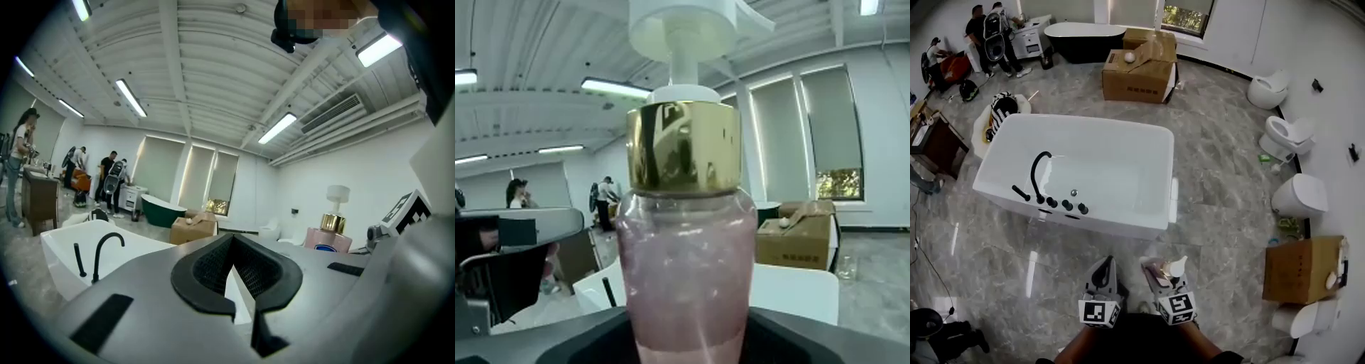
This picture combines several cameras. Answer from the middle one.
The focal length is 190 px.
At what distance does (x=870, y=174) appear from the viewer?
2.08m

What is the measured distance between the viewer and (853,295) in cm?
106.8

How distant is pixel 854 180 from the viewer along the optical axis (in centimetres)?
230.2

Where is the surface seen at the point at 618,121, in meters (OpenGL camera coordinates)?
(-1.618, 1.567, -4.889)

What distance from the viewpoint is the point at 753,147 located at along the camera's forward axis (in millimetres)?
3198

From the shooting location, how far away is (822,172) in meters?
2.60

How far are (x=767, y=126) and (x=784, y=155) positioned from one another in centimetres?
55.1

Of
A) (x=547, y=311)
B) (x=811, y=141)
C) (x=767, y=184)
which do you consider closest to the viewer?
(x=547, y=311)

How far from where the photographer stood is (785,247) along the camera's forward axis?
1.63 metres

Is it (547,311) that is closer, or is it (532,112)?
(547,311)

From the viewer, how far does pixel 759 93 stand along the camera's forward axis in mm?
3102

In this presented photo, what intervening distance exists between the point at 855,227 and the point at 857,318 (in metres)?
1.98

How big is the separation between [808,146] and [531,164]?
6948 millimetres

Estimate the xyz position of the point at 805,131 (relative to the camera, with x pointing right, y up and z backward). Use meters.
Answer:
(1.863, 0.840, -2.655)

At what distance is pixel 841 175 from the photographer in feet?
7.95

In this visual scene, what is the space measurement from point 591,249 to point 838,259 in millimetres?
2983

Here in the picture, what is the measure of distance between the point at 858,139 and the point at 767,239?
7.023 feet

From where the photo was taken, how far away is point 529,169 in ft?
16.75

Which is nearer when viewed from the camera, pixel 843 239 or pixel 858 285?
pixel 858 285

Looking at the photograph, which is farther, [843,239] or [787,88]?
[787,88]

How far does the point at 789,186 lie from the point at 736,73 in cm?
204.6

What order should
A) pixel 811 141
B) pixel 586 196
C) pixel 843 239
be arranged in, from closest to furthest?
1. pixel 843 239
2. pixel 811 141
3. pixel 586 196

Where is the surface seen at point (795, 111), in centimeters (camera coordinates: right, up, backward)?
(174.3, 115.6, -274.2)
